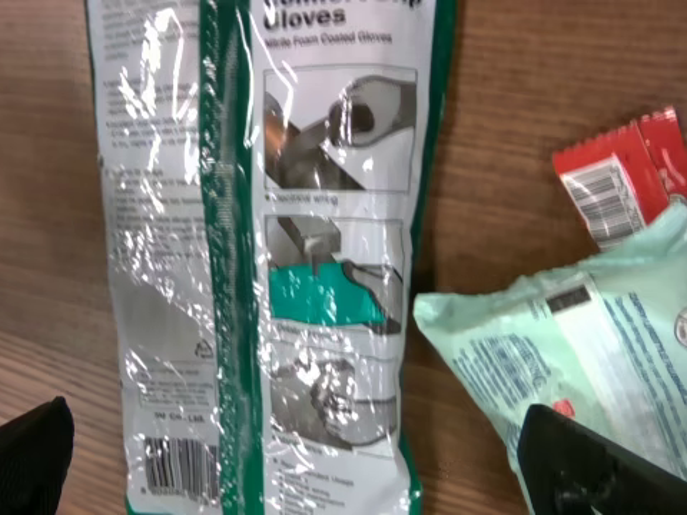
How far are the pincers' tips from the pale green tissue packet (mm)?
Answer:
91 mm
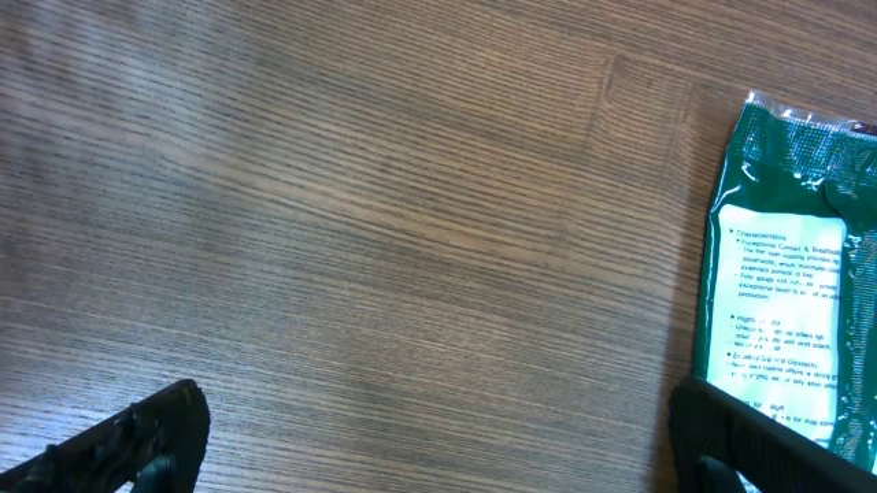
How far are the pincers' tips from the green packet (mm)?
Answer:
163 mm
